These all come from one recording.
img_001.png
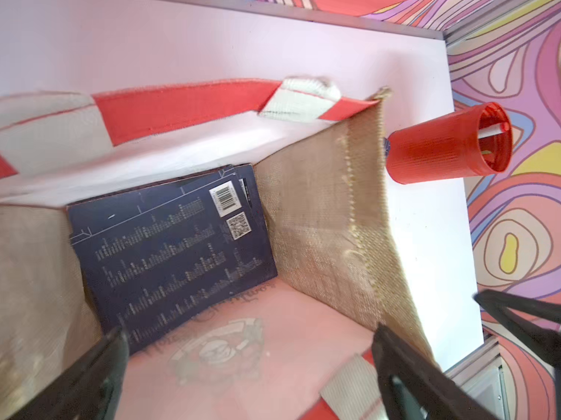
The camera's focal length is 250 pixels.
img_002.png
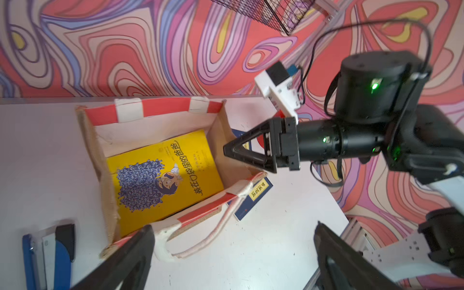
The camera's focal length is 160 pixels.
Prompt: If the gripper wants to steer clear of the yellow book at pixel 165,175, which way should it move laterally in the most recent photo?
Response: right

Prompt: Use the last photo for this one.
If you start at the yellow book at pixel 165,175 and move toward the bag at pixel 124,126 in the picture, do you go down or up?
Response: up

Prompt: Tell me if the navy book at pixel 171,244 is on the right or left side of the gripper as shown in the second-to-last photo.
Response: left

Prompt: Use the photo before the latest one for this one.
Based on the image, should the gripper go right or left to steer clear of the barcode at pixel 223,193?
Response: right

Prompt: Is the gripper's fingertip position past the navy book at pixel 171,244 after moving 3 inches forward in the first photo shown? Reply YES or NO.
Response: NO.

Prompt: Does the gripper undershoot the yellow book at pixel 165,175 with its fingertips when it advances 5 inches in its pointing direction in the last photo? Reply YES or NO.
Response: YES.

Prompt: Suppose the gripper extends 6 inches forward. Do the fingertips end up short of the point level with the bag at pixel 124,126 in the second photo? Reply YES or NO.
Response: YES.

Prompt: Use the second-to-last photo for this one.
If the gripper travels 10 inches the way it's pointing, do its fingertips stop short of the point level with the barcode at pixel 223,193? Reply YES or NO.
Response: NO.

